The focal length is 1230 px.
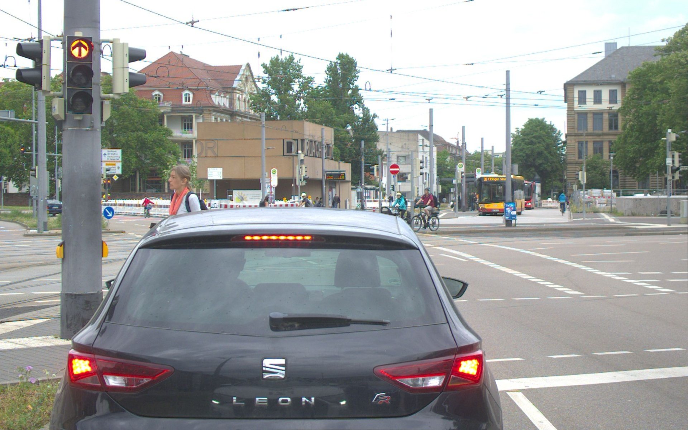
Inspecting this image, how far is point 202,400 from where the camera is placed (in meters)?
4.20

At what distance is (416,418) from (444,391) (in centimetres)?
14

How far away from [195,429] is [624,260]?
26079 mm

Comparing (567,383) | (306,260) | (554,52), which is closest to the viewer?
(306,260)

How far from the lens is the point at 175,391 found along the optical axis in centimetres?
419

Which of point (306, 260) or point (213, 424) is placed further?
point (306, 260)

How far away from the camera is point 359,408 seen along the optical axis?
13.9 feet

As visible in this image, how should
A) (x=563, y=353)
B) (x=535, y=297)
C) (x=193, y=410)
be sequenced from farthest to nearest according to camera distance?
(x=535, y=297) → (x=563, y=353) → (x=193, y=410)

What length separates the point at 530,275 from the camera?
24757 mm

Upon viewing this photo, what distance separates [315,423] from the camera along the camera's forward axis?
4.15 metres

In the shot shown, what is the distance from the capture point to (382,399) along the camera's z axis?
13.7 ft

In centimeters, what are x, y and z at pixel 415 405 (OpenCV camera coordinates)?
(26, 68, 434)

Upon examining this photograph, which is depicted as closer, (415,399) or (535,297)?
(415,399)

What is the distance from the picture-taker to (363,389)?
4151 millimetres

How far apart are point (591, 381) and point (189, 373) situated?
270 inches

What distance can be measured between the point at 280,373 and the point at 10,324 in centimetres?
1138

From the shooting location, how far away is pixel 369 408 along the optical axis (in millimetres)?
4192

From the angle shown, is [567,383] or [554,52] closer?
[567,383]

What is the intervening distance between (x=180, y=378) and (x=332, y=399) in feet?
1.72

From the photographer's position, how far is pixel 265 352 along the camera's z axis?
4.23 meters

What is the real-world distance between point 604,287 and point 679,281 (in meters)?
2.44

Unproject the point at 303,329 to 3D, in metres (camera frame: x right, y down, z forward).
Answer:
(-0.13, 0.41, 4.27)

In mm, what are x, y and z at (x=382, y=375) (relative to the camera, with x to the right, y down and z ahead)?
(135, 547, 4094)
